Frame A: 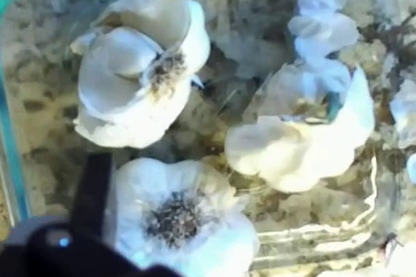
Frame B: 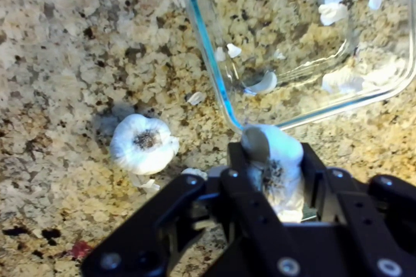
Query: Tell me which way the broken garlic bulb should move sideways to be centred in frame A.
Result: right
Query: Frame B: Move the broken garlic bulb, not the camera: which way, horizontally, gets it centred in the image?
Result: right
